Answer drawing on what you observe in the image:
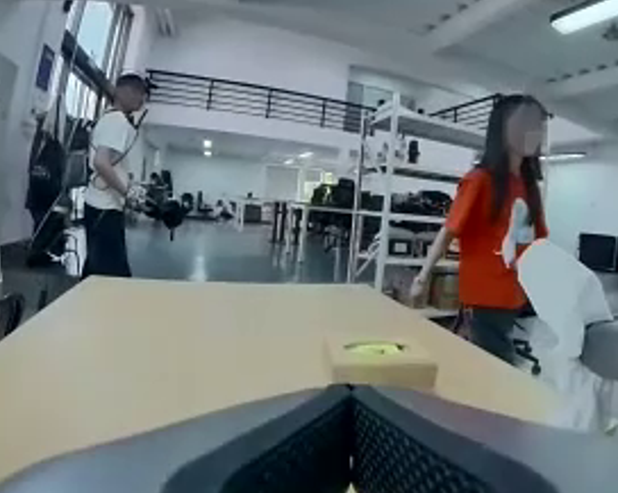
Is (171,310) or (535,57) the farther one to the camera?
(535,57)

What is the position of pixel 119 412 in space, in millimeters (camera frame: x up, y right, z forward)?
(-228, -262, 427)

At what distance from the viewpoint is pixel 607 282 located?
15.115ft

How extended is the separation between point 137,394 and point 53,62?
397.7 cm

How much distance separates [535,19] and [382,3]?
1.338 m

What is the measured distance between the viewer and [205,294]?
1023 millimetres

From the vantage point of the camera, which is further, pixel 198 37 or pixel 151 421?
pixel 198 37

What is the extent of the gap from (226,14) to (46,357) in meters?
2.932

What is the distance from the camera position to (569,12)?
1.583 metres

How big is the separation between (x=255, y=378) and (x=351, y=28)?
3103 mm

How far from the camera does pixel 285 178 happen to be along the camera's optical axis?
5.497 m

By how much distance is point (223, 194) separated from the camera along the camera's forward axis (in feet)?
18.141

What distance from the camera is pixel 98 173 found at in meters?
1.797

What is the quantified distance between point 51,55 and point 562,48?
5134 mm

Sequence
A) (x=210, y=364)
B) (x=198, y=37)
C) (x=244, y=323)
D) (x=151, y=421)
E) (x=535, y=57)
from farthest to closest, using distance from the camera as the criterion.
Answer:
(x=198, y=37) → (x=535, y=57) → (x=244, y=323) → (x=210, y=364) → (x=151, y=421)

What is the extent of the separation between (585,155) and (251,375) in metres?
6.777

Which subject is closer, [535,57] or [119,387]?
[119,387]

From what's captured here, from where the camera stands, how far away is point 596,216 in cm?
479.3

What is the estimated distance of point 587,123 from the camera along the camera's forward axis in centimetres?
375.7

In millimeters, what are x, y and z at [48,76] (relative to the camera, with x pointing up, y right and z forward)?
(1656, -2678, 2848)

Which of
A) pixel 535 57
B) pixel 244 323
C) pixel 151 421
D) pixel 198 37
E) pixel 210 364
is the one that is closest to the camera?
pixel 151 421

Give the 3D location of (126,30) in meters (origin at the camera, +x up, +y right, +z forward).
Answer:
(3.588, -3.204, 4.929)

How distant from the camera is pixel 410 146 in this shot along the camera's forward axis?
266.1 centimetres
